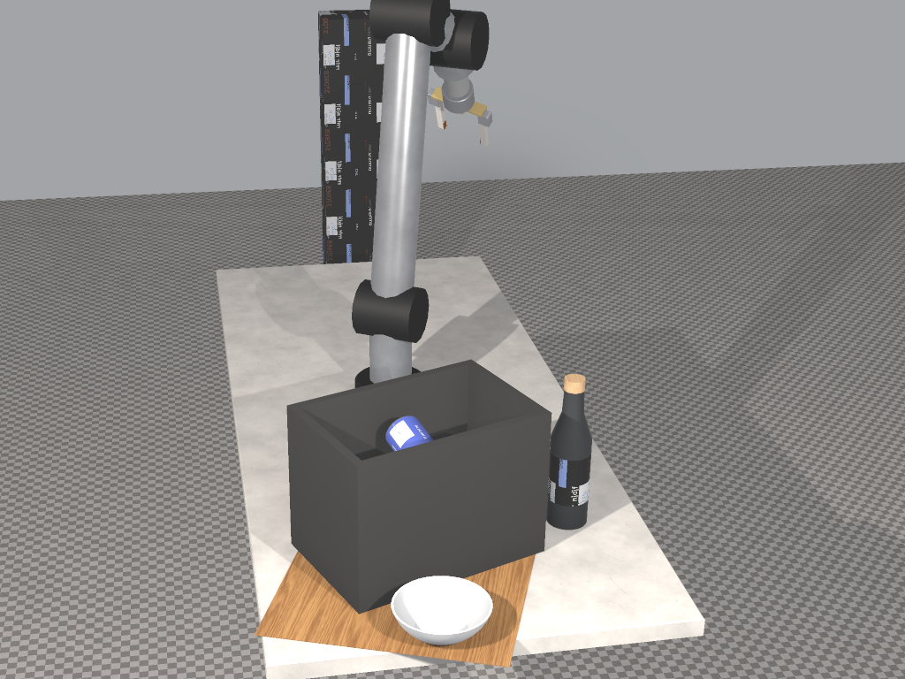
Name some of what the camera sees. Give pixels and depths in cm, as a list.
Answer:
- bowl (441, 609): 183.4 cm

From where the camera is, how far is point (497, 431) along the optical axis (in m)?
1.849

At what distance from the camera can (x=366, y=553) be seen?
180.1 cm

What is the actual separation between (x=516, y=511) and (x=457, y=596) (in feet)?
0.508

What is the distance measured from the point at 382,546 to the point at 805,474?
250.9cm

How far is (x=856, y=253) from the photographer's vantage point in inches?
227.49

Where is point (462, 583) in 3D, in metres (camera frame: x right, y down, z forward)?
(0.013, 0.322, 1.838)

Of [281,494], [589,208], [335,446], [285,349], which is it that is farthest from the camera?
[589,208]

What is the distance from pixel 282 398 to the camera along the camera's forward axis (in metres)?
2.412

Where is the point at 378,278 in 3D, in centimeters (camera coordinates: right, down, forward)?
(-12.3, -10.2, 232.0)

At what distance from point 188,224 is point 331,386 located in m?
3.659

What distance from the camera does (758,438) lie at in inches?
167.57

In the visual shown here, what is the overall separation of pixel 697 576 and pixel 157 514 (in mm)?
1449

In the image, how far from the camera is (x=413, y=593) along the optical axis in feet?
6.004

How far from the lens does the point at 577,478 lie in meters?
2.002

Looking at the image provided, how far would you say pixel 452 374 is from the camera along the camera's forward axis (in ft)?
6.624

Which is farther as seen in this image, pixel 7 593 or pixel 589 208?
pixel 589 208

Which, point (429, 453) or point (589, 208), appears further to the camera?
point (589, 208)
